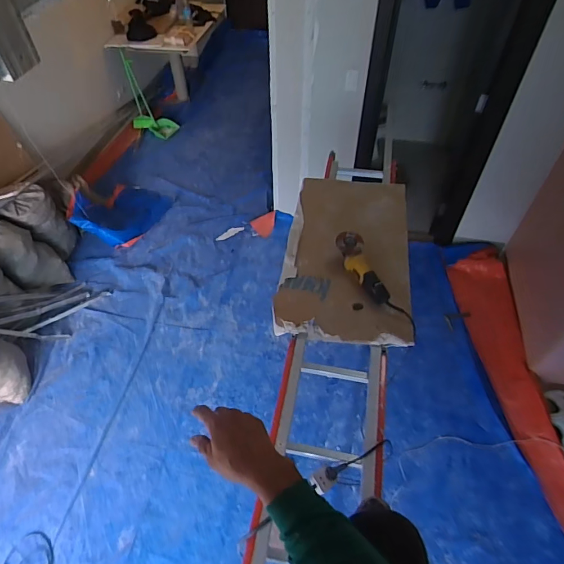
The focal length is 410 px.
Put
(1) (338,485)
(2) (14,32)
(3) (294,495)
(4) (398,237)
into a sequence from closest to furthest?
(2) (14,32), (3) (294,495), (1) (338,485), (4) (398,237)

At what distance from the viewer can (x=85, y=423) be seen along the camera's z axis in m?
2.449

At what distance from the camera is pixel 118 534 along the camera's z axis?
204.2 cm

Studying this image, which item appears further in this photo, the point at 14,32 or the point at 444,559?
the point at 444,559

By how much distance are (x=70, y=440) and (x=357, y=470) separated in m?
1.974

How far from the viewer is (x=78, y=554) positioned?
2002 mm

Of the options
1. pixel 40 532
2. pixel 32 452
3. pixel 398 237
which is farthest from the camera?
pixel 32 452

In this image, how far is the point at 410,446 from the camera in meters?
2.429

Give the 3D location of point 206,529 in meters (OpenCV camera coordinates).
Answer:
(-0.390, 1.286, 2.078)

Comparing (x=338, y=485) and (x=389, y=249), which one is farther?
(x=389, y=249)

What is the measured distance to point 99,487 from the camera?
7.249 feet

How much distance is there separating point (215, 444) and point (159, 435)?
6.728 feet

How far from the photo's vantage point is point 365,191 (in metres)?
1.701

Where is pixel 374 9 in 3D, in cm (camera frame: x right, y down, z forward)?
(50.2, -148.8, 228.8)

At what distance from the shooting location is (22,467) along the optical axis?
2.272m

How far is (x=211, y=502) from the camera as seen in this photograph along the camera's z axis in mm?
2146

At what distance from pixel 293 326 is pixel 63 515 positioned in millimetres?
1814

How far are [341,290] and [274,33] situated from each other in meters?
1.796

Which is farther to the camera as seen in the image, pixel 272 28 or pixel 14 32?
pixel 272 28

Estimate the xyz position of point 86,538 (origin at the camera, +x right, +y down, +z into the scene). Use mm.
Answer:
(-1009, 1331, 2043)

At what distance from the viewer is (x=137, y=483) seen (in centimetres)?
220.0

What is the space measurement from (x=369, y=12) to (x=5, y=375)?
298.5 cm

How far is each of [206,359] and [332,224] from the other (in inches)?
54.55
